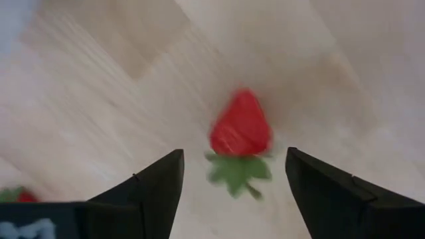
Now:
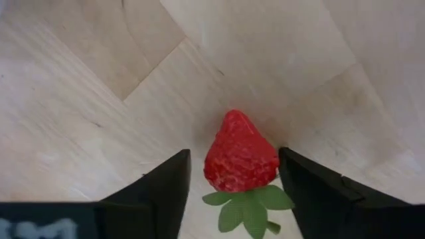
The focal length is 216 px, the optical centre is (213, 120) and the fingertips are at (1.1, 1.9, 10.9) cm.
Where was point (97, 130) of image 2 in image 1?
[112, 109]
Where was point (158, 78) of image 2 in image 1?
[167, 60]
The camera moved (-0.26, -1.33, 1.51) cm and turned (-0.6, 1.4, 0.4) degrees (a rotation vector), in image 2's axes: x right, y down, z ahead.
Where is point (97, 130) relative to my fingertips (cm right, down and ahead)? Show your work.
Same point in image 1: (112, 109)
Lens distortion: small
With the camera's turn undone = (112, 109) rotated by (0.6, -1.4, -0.4) degrees = (105, 107)
Disparity in y = 107 - 130 = -23 px
Pixels from centre = 107 - 120 = -13 px
Depth = (focal length × move down - pixels from centre × move ahead) / disparity = (216 × (-1.33) - (-13) × 1.51) / (-23) = (-287.28 - (-19.63)) / (-23) = -267.65 / (-23) = 11.6 cm
Right of the camera = (x - centre x) × depth / focal length = (97 - 213) × 11.6 / 216 = -6.2 cm
Down from the camera = (y - centre y) × depth / focal length = (130 - 120) × 11.6 / 216 = 0.5 cm
Offset = (right, down, depth) - fingertips = (-6.2, 0.5, 11.6) - (1.1, 1.9, 10.9) = (-7.3, -1.4, 0.7) cm
Is that point where the fingertips would close? no
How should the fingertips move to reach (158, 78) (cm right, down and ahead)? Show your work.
Same point in image 1: (167, 60)
Lens distortion: small
With the camera's turn undone = (167, 60) rotated by (0.6, -1.4, -0.4) degrees = (161, 58)
Disparity in y = 58 - 78 = -20 px
Pixels from centre = 58 - 120 = -62 px
Depth = (focal length × move down - pixels from centre × move ahead) / disparity = (216 × (-1.33) - (-62) × 1.51) / (-20) = (-287.28 - (-93.62)) / (-20) = -193.66 / (-20) = 9.7 cm
Right of the camera = (x - centre x) × depth / focal length = (158 - 213) × 9.7 / 216 = -2.5 cm
Down from the camera = (y - centre y) × depth / focal length = (78 - 120) × 9.7 / 216 = -1.9 cm
Offset = (right, down, depth) - fingertips = (-2.5, -1.9, 9.7) - (1.1, 1.9, 10.9) = (-3.6, -3.8, -1.2) cm
Is that point where the fingertips would close? no
